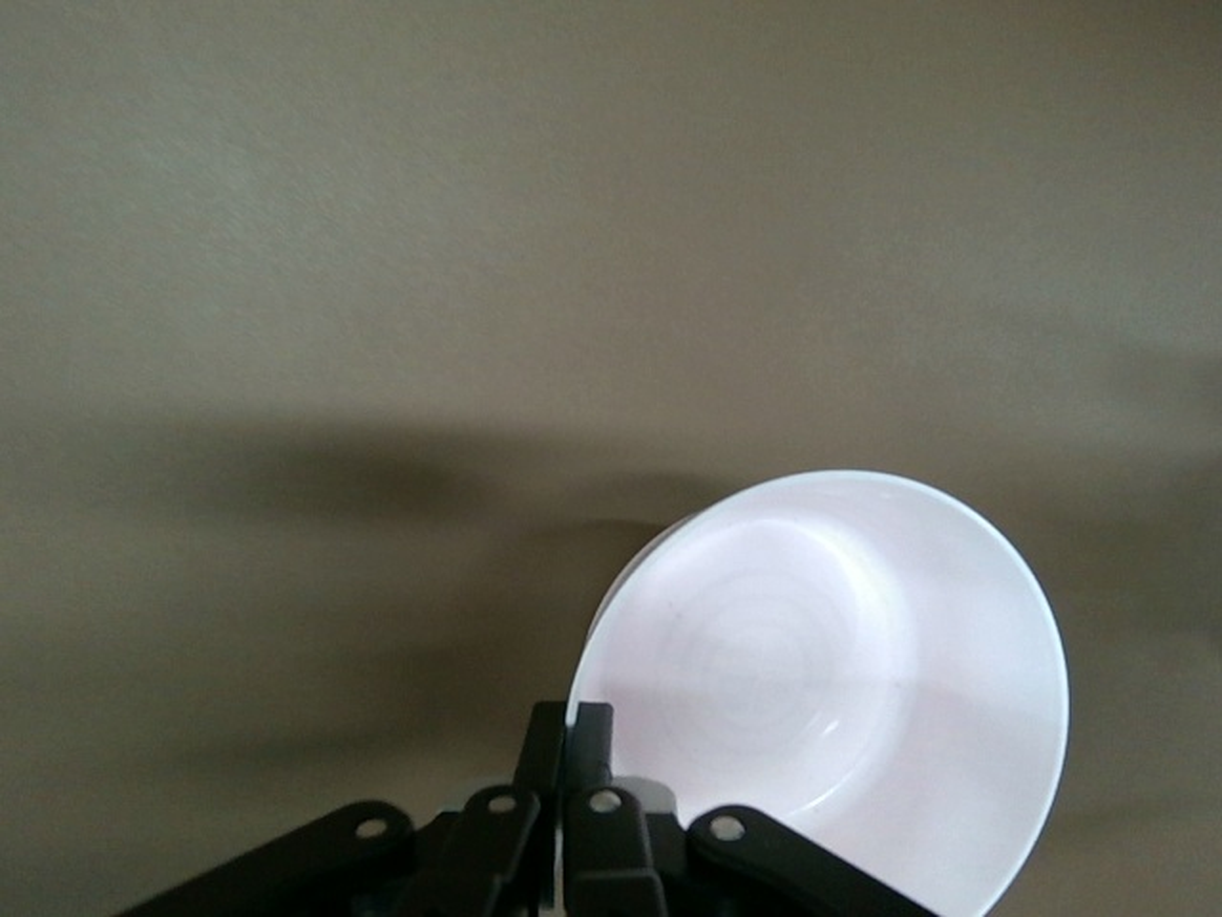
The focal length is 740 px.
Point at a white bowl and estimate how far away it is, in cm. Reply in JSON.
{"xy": [829, 654], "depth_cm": 20.4}
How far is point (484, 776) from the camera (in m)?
0.266
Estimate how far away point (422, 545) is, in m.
0.247
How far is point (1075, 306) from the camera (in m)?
0.315
